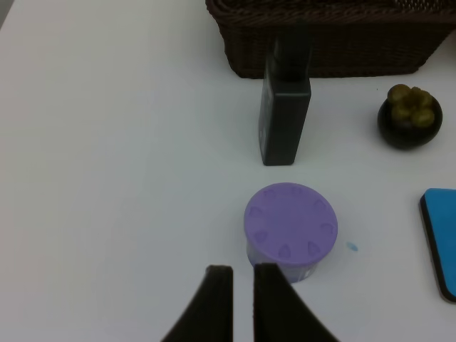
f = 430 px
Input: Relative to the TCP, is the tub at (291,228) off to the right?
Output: yes
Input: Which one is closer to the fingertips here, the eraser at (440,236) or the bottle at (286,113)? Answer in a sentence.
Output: Go with the bottle.
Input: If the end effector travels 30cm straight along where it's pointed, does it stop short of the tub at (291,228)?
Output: no
